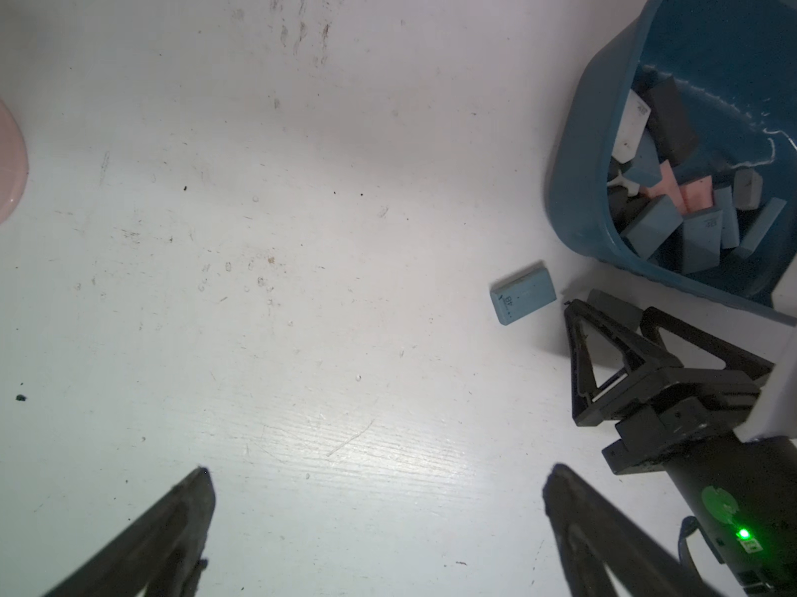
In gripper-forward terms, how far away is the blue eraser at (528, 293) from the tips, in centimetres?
about 15.7 centimetres
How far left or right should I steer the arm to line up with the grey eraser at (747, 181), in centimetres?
right 26.9 centimetres
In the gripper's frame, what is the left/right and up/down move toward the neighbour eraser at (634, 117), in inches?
right 6.7 inches, then up 3.4 inches
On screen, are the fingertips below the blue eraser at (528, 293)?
yes
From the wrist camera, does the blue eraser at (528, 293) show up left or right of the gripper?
right
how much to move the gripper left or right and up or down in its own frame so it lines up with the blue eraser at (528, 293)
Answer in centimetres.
right 10.7 centimetres, then down 2.2 centimetres
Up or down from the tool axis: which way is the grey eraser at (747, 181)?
up
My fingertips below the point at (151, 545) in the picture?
no
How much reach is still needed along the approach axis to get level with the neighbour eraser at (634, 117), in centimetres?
about 18.9 centimetres
